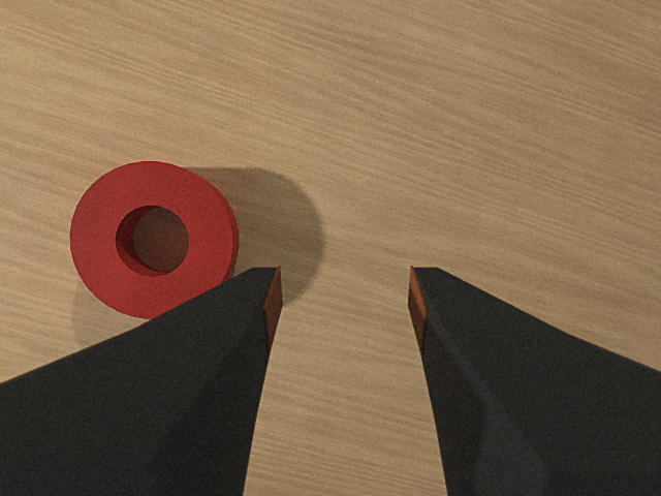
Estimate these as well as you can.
What's the length of the vector from the spot at x=293, y=342 to the spot at x=381, y=6?
A) 173 mm
B) 347 mm
C) 87 mm
A) 173 mm

What's the length of the vector from the spot at x=75, y=103 to the spot at x=206, y=57?
A) 65 mm
B) 138 mm
C) 31 mm
A) 65 mm

What's the length of the vector from the spot at x=497, y=206 to the spot at x=198, y=90?
A) 330 mm
B) 161 mm
B) 161 mm

Need depth of the spot at x=333, y=133 from the camera.
A) 952 mm
B) 436 mm
C) 199 mm
C) 199 mm

From the camera, how far is the spot at x=75, y=103?
A) 1750 mm
B) 835 mm
C) 398 mm
D) 190 mm
D) 190 mm

What's the distance to the spot at x=293, y=342 from the camera position?
A) 205 mm
B) 597 mm
C) 120 mm
D) 350 mm
A) 205 mm

Tell me if the spot at x=381, y=6 is nearer to the camera than 500 mm.
A) No
B) Yes
B) Yes

how far away is the spot at x=206, y=57 from the camera in this shot
A) 98 mm
B) 193 mm
B) 193 mm

